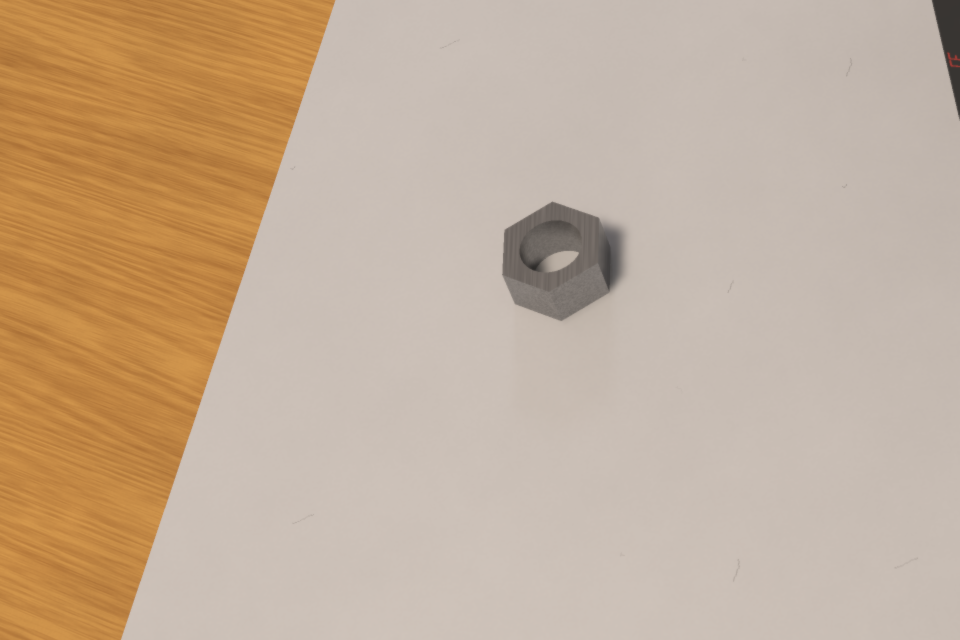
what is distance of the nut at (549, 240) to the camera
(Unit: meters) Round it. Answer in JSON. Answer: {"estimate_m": 0.64}
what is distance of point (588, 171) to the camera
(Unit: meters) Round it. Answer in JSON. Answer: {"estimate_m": 0.66}
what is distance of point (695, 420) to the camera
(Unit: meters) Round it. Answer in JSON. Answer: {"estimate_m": 0.61}
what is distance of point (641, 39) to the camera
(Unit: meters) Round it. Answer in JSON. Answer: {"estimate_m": 0.67}
